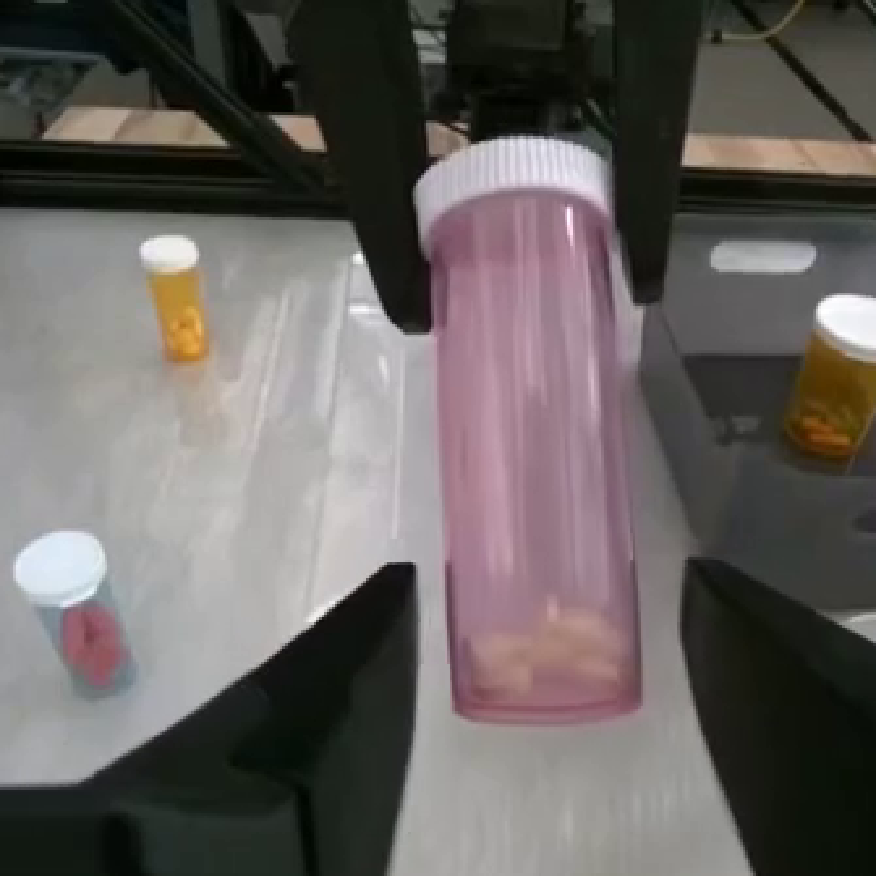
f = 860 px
If the two objects were slid sideways until they lined up along the camera's line of sight, which would block the other from view, the round white cap at 58,560 or the pink medicine bottle at 511,200?
=> The pink medicine bottle
Dragging both straight at the camera, does the round white cap at 58,560 reach it before the pink medicine bottle at 511,200?
=> No
If someone named the wrong side of the pink medicine bottle at 511,200 for the round white cap at 58,560 from the camera's view, which side would the error say: right or left?
=> Right
After a 180-degree roll of the camera about its lens axis, is the pink medicine bottle at 511,200 pictured to the right or left of the round white cap at 58,560?
=> Left
Scanning the photo from top to bottom, do you reach the round white cap at 58,560 before the pink medicine bottle at 511,200?
=> No
